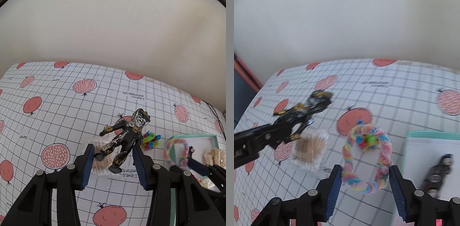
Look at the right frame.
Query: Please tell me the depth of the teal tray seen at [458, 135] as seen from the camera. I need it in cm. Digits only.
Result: 13.6
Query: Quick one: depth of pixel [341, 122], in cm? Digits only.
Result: 26.3
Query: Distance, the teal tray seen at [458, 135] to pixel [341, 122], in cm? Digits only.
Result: 21.0
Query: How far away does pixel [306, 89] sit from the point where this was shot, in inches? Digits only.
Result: 15.9
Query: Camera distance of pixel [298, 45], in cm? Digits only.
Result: 55.7
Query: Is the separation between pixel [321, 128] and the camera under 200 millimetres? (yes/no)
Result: no
